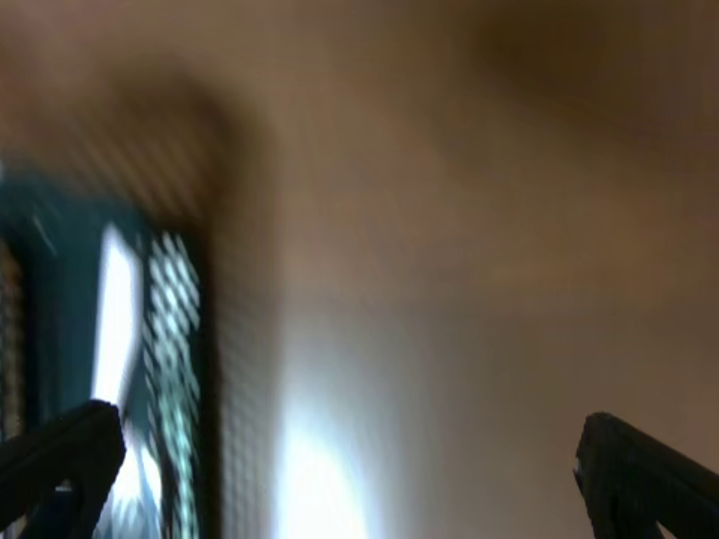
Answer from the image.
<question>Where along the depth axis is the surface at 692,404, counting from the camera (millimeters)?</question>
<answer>249 millimeters</answer>
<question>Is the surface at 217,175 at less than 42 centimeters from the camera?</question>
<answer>yes</answer>
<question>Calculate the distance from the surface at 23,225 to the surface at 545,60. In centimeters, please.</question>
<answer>29.3 centimeters</answer>
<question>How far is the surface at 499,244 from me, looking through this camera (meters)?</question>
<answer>0.254 meters</answer>
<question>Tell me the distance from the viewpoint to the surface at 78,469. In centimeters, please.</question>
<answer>8.2 centimeters</answer>
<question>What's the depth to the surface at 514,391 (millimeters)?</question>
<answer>257 millimeters</answer>
